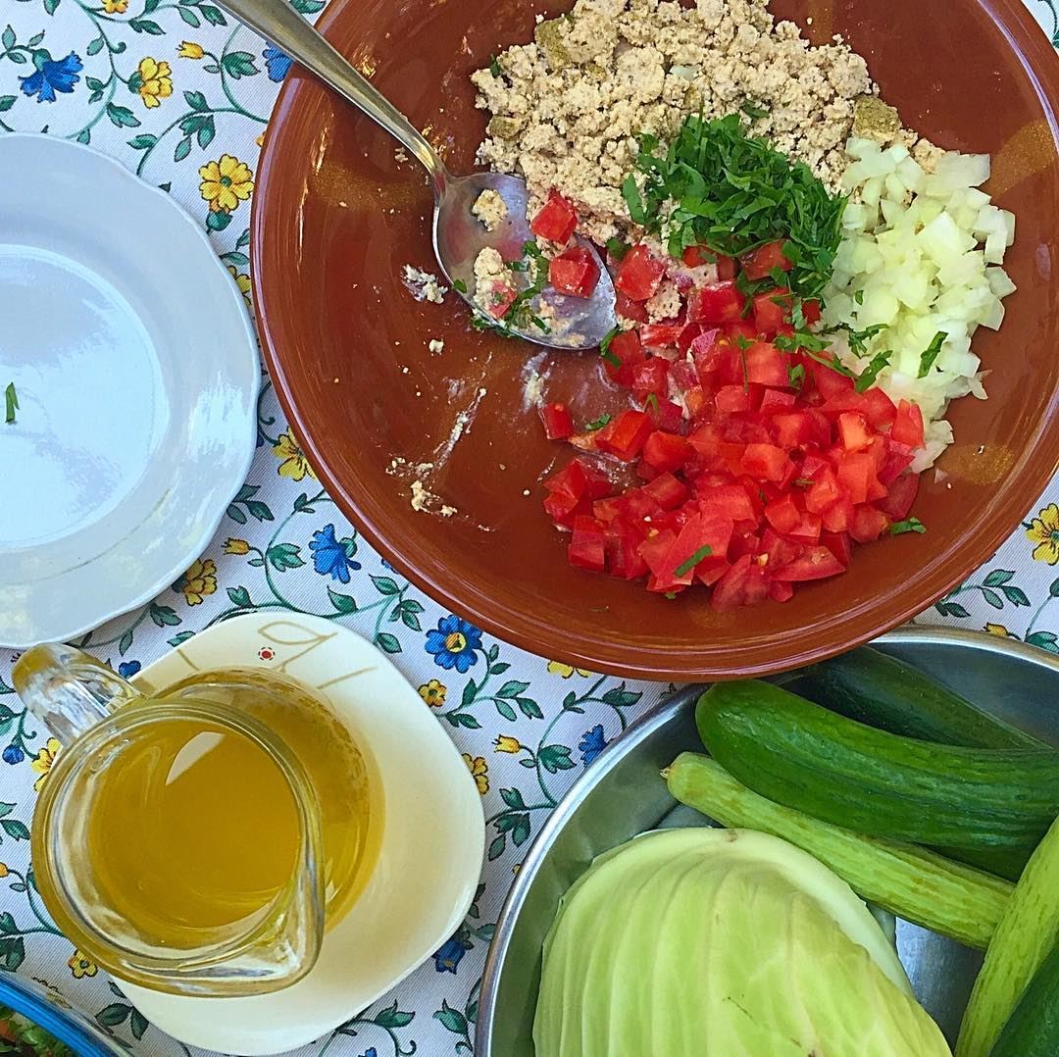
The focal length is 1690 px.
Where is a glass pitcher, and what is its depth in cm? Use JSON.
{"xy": [194, 824], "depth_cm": 51.5}
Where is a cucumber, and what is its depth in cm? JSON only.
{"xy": [856, 857], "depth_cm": 53.1}
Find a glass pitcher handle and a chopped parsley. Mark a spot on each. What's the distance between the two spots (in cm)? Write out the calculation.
Glass pitcher handle: pixel (69, 689), depth: about 50.1 cm
Chopped parsley: pixel (736, 200), depth: about 52.2 cm
Gap across the image: about 25.0 cm
Depth gap = 52.2 - 50.1 = 2.1 cm
Distance = sqrt(gap across the image^2 + depth gap^2) = sqrt(25.0^2 + 2.1^2) = 25.1 cm
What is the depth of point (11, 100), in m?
0.574
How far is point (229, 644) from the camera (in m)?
0.565
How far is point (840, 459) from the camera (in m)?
0.517
